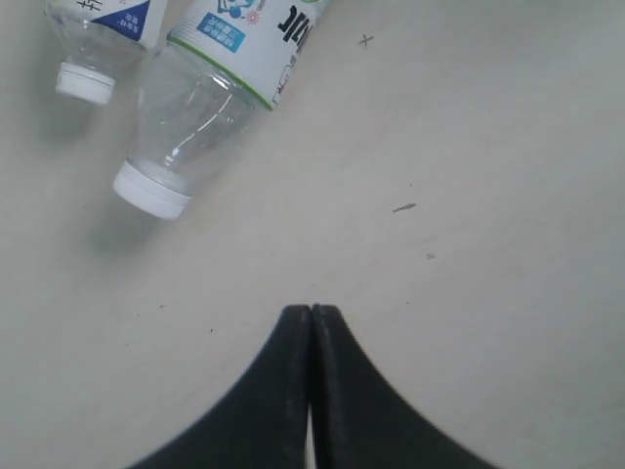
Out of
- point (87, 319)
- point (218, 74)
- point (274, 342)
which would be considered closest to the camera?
point (274, 342)

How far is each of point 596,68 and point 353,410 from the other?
0.28 meters

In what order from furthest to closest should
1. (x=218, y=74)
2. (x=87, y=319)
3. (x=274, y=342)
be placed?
(x=87, y=319) → (x=218, y=74) → (x=274, y=342)

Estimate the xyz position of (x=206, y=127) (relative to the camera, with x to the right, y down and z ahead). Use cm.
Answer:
(-5.6, -4.6, 26.0)

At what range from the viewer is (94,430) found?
315 millimetres

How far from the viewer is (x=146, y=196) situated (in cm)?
26.0

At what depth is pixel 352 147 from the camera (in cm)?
29.7

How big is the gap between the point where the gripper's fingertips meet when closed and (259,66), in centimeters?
17.1

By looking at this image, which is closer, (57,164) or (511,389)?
(511,389)

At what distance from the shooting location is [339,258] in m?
0.29

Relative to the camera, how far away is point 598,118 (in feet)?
0.91

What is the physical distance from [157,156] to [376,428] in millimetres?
224

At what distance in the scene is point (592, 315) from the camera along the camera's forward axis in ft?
0.90

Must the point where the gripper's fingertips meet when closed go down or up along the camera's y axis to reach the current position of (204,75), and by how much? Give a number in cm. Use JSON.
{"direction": "up", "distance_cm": 10.2}

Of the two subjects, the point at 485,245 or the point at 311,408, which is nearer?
the point at 311,408

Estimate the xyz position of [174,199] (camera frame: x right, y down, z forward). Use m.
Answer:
(-0.076, -0.007, 0.268)

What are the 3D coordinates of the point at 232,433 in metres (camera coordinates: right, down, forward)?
(-0.011, 0.030, 0.066)

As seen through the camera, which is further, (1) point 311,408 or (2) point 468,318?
(2) point 468,318

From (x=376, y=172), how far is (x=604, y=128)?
0.13 metres

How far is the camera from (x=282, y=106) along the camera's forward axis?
305mm

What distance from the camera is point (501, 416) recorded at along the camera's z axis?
10.95 inches

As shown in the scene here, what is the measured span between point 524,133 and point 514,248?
0.07 meters

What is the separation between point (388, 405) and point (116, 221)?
282mm

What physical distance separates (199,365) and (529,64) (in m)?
0.27

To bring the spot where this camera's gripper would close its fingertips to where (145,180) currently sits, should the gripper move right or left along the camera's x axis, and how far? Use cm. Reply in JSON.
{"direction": "left", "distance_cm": 9.0}

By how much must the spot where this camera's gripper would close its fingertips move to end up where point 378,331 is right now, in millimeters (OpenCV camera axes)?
(39, 40, 170)

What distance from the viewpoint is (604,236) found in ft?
0.90
